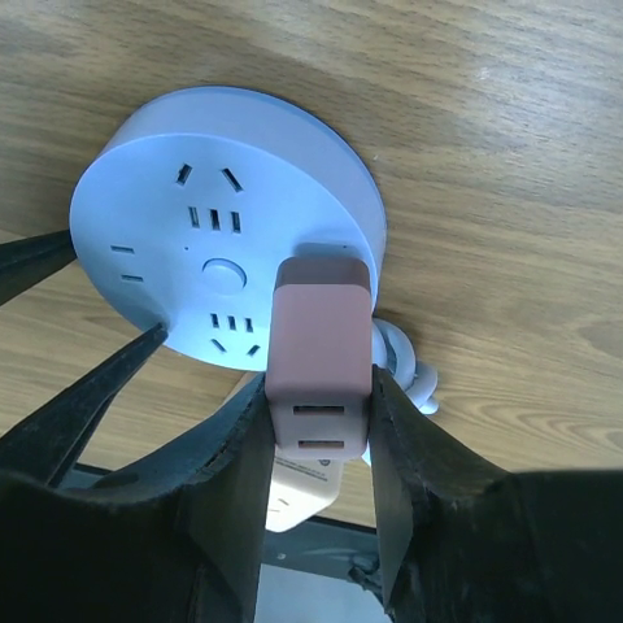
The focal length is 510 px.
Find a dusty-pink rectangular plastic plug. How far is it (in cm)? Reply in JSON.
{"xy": [319, 362], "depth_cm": 12.3}
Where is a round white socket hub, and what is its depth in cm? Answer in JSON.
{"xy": [218, 182], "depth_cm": 14.0}
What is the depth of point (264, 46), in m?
0.140
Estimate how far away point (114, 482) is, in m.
0.073
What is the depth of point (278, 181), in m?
0.138
